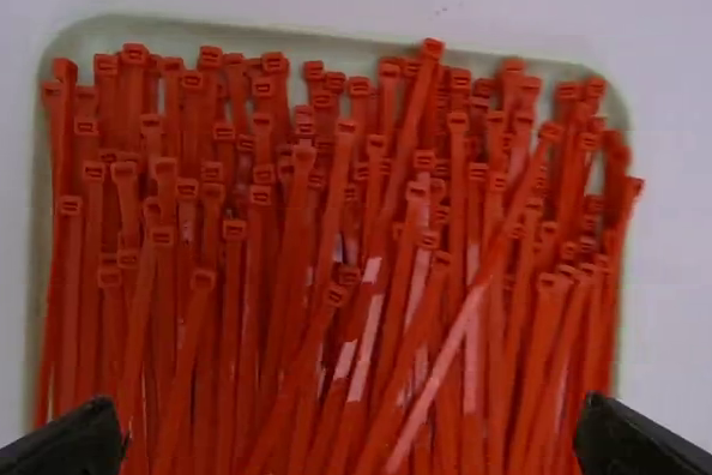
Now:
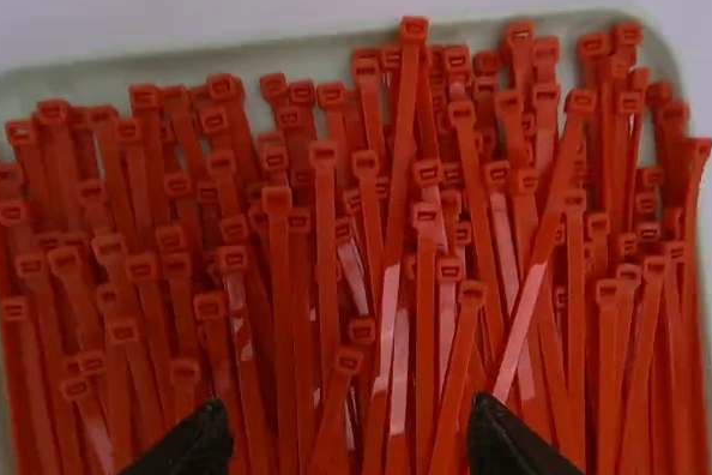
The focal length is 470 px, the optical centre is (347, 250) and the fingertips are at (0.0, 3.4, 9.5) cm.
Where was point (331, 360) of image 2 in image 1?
[321, 291]
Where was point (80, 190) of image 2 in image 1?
[143, 120]
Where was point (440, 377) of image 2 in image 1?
[405, 323]
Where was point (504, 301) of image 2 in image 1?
[465, 273]
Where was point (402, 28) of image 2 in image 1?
[423, 46]
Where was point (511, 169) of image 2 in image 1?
[488, 171]
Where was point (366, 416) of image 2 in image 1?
[341, 344]
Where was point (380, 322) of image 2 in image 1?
[365, 269]
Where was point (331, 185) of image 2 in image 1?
[348, 154]
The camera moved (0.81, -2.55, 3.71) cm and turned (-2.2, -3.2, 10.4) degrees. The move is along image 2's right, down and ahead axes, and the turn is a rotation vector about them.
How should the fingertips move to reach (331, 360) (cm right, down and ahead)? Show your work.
Match in image 1: (321, 291)
Lens distortion: small
With the camera's turn undone = (321, 291) rotated by (2.2, 3.2, -10.4) degrees = (353, 275)
Parallax in y = 275 - 360 = -85 px
Pixels from centre = 275 - 250 = 25 px
Depth = (focal length · move down - pixels from centre · move ahead) / parallax = (470 · (-2.55) - 25 · 3.71) / (-85) = (-1198.5 - 92.75) / (-85) = -1291.25 / (-85) = 15.2 cm
Right of the camera = (x - centre x) · depth / focal length = (331 - 347) · 15.2 / 470 = -0.5 cm
Down from the camera = (y - centre y) · depth / focal length = (360 - 250) · 15.2 / 470 = 3.6 cm
Offset = (right, down, depth) - fingertips = (-0.5, 3.6, 15.2) - (0.0, 3.4, 9.5) = (-0.5, 0.2, 5.7) cm
If I closed now, would that point be between the fingertips? no
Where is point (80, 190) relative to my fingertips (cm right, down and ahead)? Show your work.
Match in image 1: (143, 120)
Lens distortion: small
With the camera's turn undone = (143, 120) rotated by (2.2, 3.2, -10.4) degrees = (150, 140)
Parallax in x = 150 - 80 = 70 px
Pixels from centre = 150 - 347 = -197 px
Depth = (focal length · move right - pixels from centre · move ahead) / parallax = (470 · 0.81 - (-197) · 3.71) / 70 = (380.7 - (-730.87)) / 70 = 1111.57 / 70 = 15.9 cm
Right of the camera = (x - centre x) · depth / focal length = (80 - 347) · 15.9 / 470 = -9.0 cm
Down from the camera = (y - centre y) · depth / focal length = (190 - 250) · 15.9 / 470 = -2.0 cm
Offset = (right, down, depth) - fingertips = (-9.0, -2.0, 15.9) - (0.0, 3.4, 9.5) = (-9.0, -5.4, 6.4) cm
If I closed now, would that point be between the fingertips? no
